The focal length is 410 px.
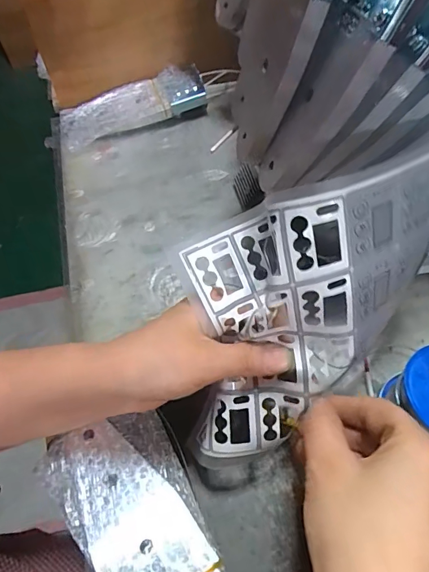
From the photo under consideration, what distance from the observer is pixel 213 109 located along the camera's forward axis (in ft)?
1.72

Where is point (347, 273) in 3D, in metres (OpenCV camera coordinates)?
(0.070, -0.007, 0.214)

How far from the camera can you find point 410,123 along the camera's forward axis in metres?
0.24

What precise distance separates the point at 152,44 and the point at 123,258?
28.4 cm

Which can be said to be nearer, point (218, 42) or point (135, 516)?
point (135, 516)

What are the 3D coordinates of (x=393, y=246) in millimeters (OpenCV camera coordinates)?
(97, -22, 221)

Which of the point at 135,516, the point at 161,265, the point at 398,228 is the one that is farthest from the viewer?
the point at 161,265

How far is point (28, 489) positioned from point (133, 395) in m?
1.00

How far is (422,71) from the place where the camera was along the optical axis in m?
0.22

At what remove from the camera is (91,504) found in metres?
0.28

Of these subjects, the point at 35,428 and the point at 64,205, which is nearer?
the point at 35,428

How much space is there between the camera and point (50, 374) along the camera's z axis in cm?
24.9

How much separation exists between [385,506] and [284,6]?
27.5 cm

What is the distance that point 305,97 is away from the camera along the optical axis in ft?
0.82

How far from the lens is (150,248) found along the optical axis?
1.339 ft

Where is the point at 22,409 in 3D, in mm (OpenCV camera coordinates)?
(-118, 76, 254)

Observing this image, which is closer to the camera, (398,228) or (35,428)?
(398,228)

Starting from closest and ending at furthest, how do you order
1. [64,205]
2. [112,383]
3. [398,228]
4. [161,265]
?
[398,228], [112,383], [161,265], [64,205]

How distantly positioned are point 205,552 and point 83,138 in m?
0.44

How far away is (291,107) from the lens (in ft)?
0.86

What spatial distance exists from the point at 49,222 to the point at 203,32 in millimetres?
1068

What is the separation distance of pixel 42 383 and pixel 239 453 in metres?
0.13

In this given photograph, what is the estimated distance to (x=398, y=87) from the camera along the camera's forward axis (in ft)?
0.72
